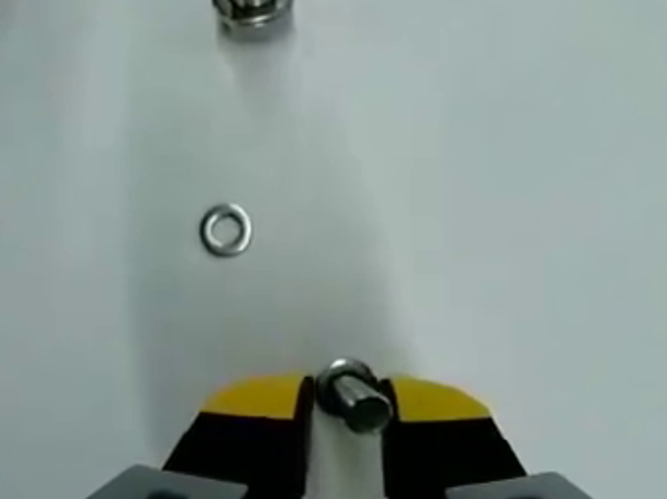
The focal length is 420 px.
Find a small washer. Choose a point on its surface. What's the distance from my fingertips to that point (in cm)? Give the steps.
Where the fingertips would meet: pixel (341, 389), depth ≈ 12.5 cm
Small washer: pixel (223, 212), depth ≈ 15.0 cm
Ahead = object depth - fingertip depth = 15.0 - 12.5 = 2.5 cm
Right of the fingertips ≈ -4.2 cm
Down from the fingertips ≈ -5.7 cm
Distance = √(ahead² + right² + down²) = √(2.5² + (-4.2)² + (-5.7)²) = 7.5 cm
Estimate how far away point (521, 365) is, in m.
0.135
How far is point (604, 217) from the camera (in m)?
0.157
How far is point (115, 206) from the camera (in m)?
0.148
